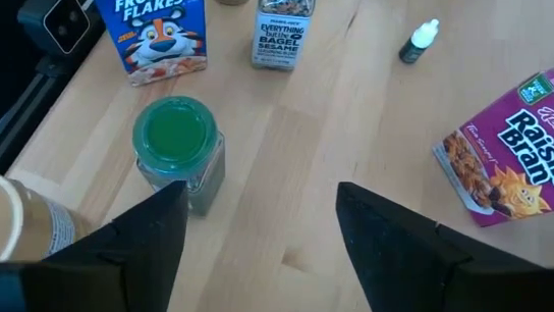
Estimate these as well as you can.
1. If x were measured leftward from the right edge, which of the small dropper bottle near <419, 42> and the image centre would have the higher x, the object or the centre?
The centre
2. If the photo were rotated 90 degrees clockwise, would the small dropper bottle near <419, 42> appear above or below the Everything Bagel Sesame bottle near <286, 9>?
Below
